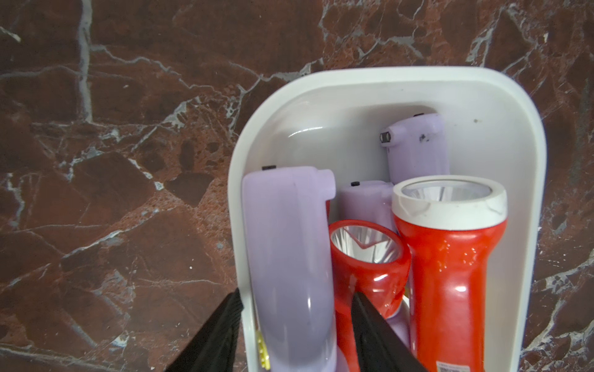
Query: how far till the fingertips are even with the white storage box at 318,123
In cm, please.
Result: Roughly 8.6 cm.
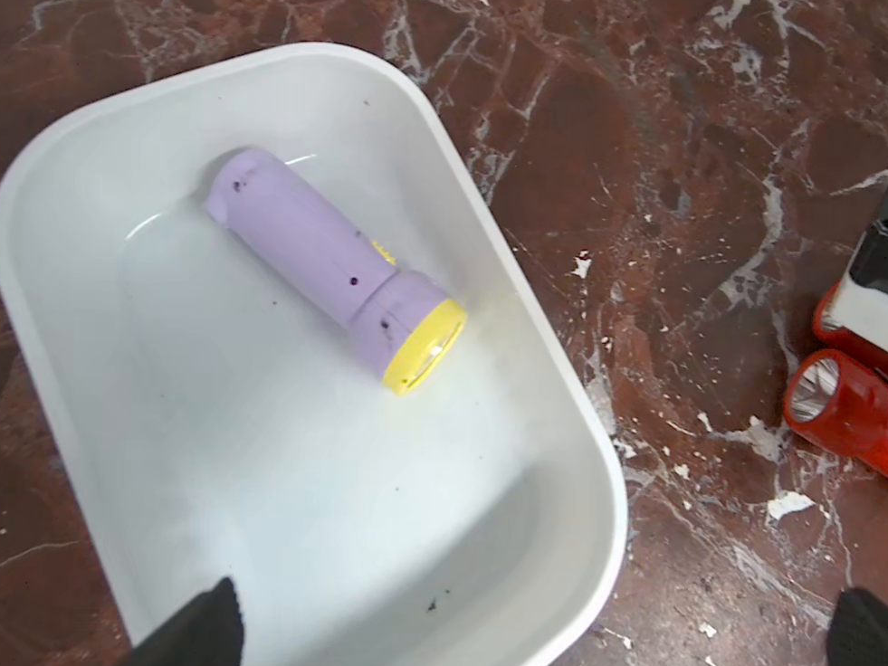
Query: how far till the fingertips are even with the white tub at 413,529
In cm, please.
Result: Roughly 13.1 cm.
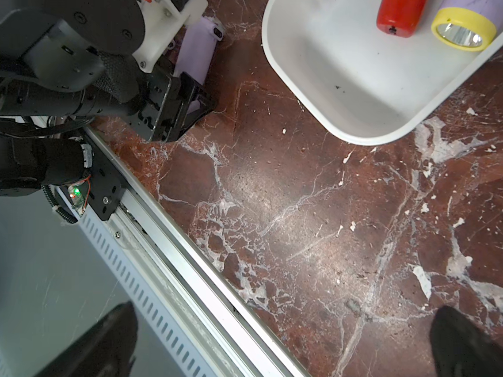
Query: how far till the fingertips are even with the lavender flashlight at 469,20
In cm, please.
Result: Roughly 17.1 cm.
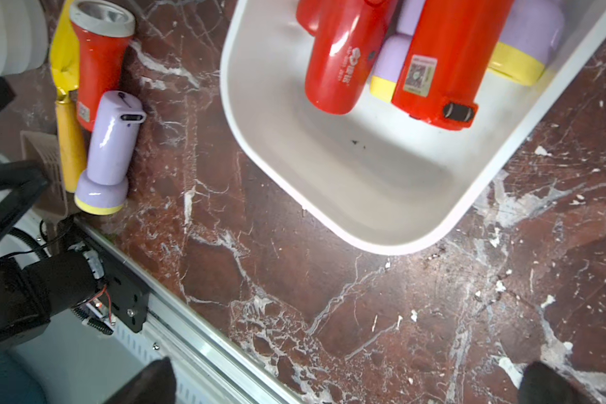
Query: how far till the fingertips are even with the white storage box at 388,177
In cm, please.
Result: Roughly 15.9 cm.
